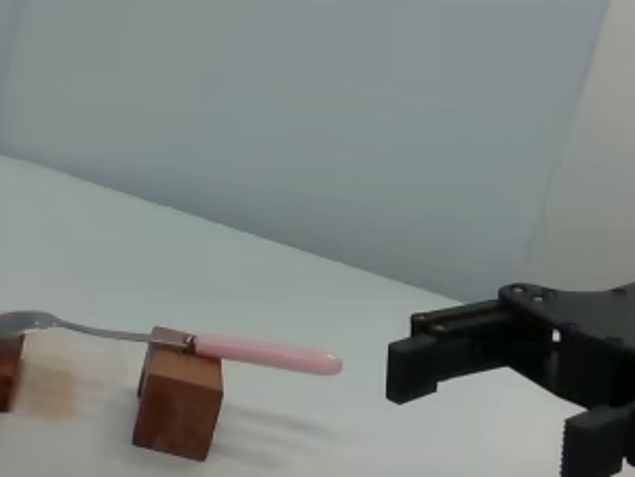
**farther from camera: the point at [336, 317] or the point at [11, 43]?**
I'd go with the point at [11, 43].

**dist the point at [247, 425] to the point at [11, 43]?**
Approximately 48 cm.

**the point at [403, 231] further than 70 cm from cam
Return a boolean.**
true

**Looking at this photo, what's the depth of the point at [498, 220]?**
89 cm from the camera.

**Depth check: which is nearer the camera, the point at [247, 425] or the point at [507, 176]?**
The nearer one is the point at [247, 425].

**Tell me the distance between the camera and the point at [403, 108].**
89 cm.

